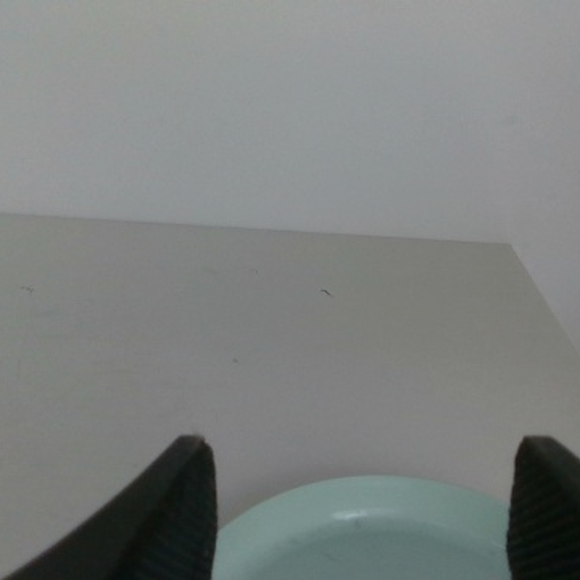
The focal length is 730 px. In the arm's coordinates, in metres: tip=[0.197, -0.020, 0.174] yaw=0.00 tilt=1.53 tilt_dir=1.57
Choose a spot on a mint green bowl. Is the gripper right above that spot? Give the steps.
Mint green bowl: pixel (363, 530)
Going straight down, the gripper lands: below the image
Gap right in the image ≈ 0.014 m
Gap up in the image ≈ 0.166 m
Image right, in the arm's axes = (cos(yaw), sin(yaw)) = (cos(0.00), sin(0.00)) = (1.000, 0.000)
Image up, in the arm's axes = (-sin(yaw), cos(yaw)) = (0.000, 1.000)
Move = gap right * image right + gap up * image up = 0.014 * (1.000, 0.000) + 0.166 * (0.000, 1.000) = (0.014, 0.166) m
New position = tip + move = (0.197, -0.020) + (0.014, 0.166) = (0.211, 0.146) m
Distance to move = sqrt(0.014^2 + 0.166^2) = 0.167 m
Lined up (within 0.02 m)? 0.167 >= 0.02, so no
